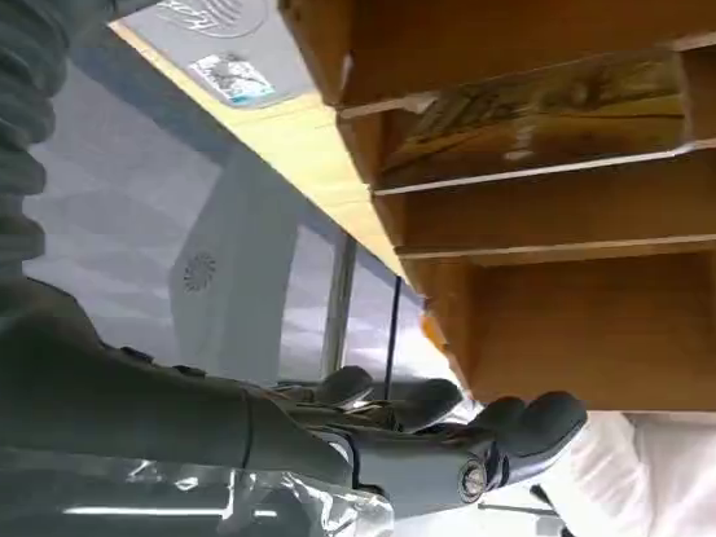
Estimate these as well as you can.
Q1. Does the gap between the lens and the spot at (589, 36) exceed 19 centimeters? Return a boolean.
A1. false

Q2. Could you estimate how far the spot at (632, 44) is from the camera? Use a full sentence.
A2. The photo places the spot at (632, 44) at a depth of 12.2 centimeters.

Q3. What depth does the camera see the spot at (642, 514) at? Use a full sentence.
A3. The depth at the spot at (642, 514) is 68.7 centimeters.

